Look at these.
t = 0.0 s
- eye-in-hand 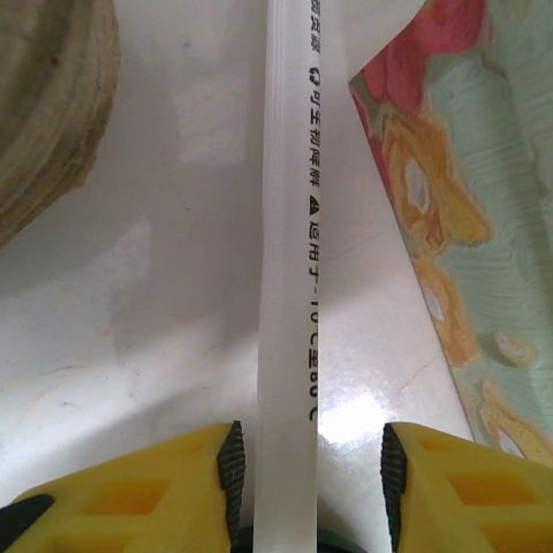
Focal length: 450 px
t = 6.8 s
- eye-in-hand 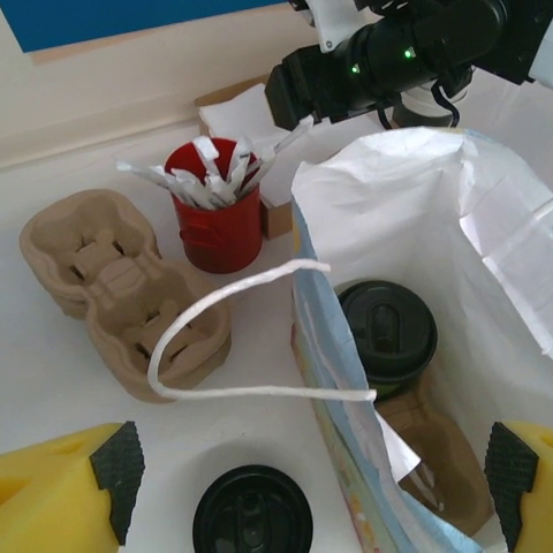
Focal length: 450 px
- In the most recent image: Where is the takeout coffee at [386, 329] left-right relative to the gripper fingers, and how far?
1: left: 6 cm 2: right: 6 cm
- 2: right: 6 cm
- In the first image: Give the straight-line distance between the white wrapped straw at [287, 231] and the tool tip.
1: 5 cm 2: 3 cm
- 1: 5 cm
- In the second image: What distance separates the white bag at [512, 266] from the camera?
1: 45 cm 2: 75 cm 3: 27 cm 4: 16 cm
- 3: 27 cm
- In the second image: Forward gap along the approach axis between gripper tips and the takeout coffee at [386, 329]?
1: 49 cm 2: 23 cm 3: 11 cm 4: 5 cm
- 2: 23 cm
